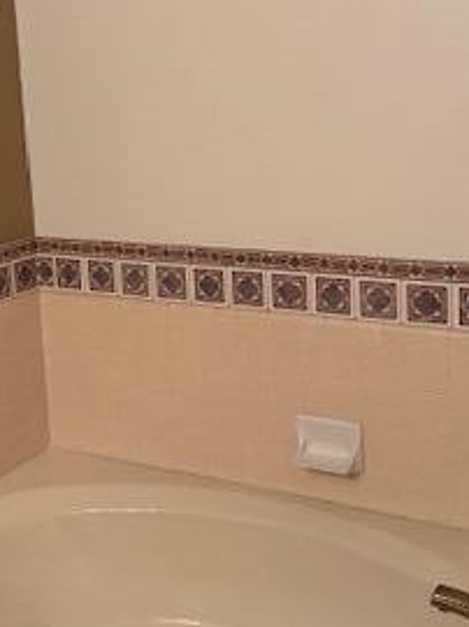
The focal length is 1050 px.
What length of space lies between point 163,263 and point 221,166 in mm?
291

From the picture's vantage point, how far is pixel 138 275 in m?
2.59

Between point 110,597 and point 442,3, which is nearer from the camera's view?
point 442,3

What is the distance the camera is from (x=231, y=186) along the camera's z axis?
242cm

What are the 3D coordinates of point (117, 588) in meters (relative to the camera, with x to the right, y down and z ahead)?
(-0.29, 0.66, 2.56)

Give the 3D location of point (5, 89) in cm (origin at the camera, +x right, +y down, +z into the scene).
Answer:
(-57, -56, 256)

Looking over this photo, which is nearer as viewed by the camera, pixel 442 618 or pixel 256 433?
pixel 442 618

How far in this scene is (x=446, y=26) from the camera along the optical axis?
2.11m

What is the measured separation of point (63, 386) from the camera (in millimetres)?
2778

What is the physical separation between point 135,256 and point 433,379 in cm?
77

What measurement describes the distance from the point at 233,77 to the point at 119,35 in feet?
1.05

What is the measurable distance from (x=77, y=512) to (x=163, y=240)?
2.26 feet

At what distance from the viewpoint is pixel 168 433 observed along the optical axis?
104 inches

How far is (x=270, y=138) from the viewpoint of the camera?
2.34 metres

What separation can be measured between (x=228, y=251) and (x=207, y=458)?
1.72ft

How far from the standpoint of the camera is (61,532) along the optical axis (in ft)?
8.33

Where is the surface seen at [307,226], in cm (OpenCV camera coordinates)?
(16, -20, 236)

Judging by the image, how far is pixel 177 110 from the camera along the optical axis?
2435 mm

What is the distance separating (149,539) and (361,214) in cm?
93

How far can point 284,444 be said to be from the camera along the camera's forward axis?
2.51m
